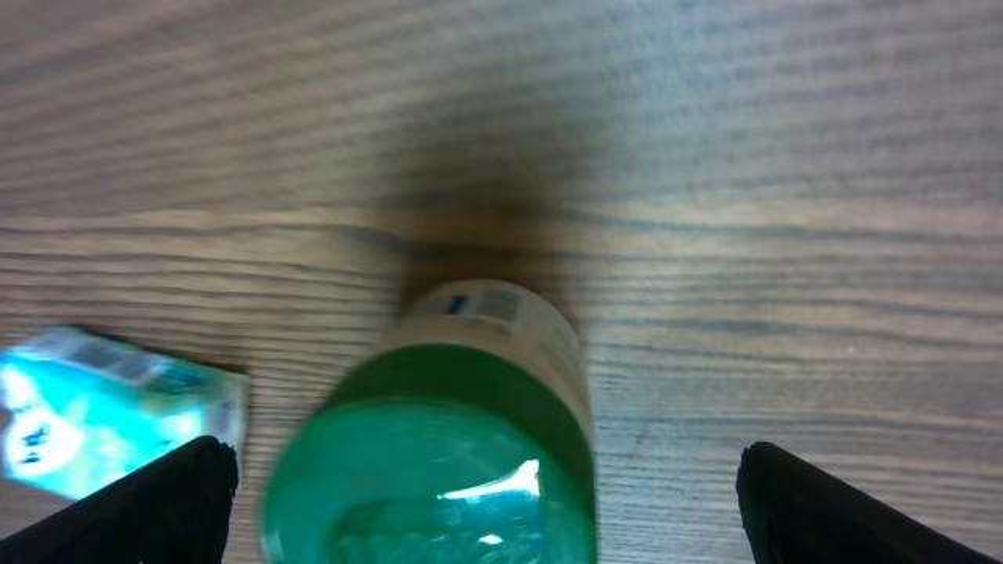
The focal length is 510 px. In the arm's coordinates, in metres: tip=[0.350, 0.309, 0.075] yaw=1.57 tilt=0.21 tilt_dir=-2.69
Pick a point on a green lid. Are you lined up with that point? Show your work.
Green lid: at (416, 480)
Going straight down, the gripper lands at: (496, 466)
Gap right in the picture ≈ -0.012 m
Gap up in the picture ≈ 0.004 m
Picture right, in the arm's axes = (cos(yaw), sin(yaw)) = (cos(1.57), sin(1.57)) = (0.001, 1.000)
Picture up, in the arm's axes = (-sin(yaw), cos(yaw)) = (-1.000, 0.001)
Move = gap right · picture right + gap up · picture up = -0.012 · (0.001, 1.000) + 0.004 · (-1.000, 0.001) = (-0.004, -0.012) m
New position = tip + move = (0.350, 0.309) + (-0.004, -0.012) = (0.346, 0.297) m
Distance to move = √((-0.004)² + (-0.012)²) = 0.013 m
Lined up (within 0.02 m)? 0.013 < 0.02, so yes
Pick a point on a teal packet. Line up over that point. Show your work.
Teal packet: at (110, 401)
Going straight down, the gripper lands at: (496, 466)
Gap right in the picture ≈ -0.132 m
Gap up in the picture ≈ -0.022 m (measured parallel to the ground, though from here the point appears above the landing spot)
Picture right, in the arm's axes = (cos(yaw), sin(yaw)) = (cos(1.57), sin(1.57)) = (0.001, 1.000)
Picture up, in the arm's axes = (-sin(yaw), cos(yaw)) = (-1.000, 0.001)
Move = gap right · picture right + gap up · picture up = -0.132 · (0.001, 1.000) + (-0.022) · (-1.000, 0.001) = (0.022, -0.132) m
New position = tip + move = (0.350, 0.309) + (0.022, -0.132) = (0.372, 0.177) m
Distance to move = √(0.022² + (-0.132)²) = 0.134 m
Lined up to begin with (within 0.02 m)? 0.134 ≥ 0.02, so no
